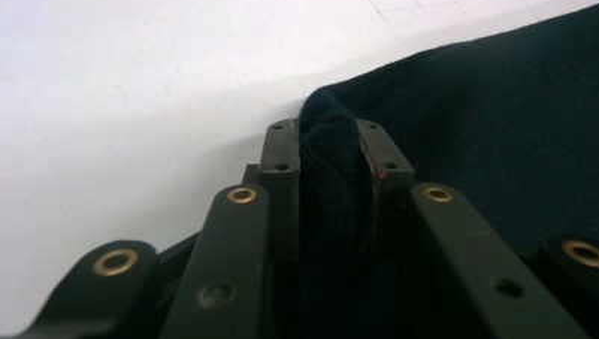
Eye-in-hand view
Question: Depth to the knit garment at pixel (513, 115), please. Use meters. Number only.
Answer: 0.138

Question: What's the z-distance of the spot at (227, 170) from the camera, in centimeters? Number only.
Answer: 10.5

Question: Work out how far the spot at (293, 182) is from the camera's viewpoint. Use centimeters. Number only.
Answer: 7.9

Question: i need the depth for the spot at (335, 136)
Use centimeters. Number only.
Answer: 9.4

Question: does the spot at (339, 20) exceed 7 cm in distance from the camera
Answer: Yep

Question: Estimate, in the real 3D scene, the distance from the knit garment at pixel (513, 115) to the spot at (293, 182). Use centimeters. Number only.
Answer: 11.4

